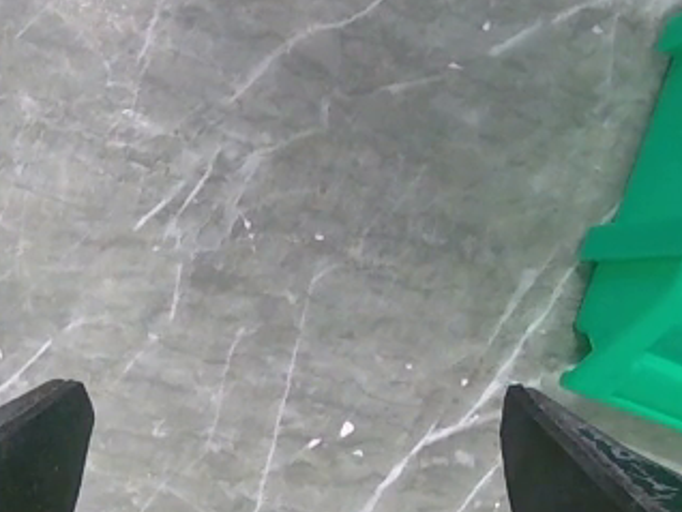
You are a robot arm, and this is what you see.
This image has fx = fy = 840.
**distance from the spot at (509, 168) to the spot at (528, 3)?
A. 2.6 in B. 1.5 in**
A

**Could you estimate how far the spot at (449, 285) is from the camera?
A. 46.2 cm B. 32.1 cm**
B

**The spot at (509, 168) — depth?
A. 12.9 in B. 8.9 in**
A

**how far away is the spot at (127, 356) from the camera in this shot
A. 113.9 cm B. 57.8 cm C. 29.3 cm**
C

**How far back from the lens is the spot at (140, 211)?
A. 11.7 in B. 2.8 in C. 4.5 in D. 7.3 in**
A

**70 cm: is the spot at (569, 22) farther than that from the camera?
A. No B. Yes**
A

